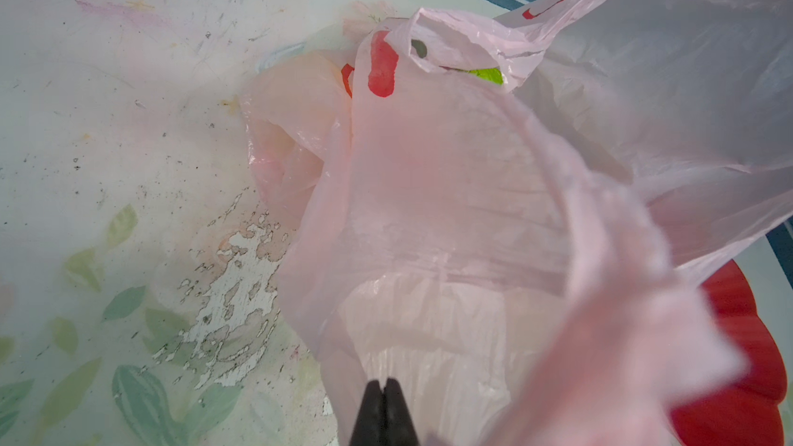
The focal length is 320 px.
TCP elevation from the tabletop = 16.5 cm
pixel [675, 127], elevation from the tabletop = 19.3 cm
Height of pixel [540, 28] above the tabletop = 20.7 cm
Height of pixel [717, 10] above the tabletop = 23.1 cm
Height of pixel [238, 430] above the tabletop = 0.0 cm
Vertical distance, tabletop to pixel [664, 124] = 19.1 cm
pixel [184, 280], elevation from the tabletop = 0.0 cm
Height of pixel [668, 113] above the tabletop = 19.4 cm
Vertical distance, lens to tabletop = 26.7 cm
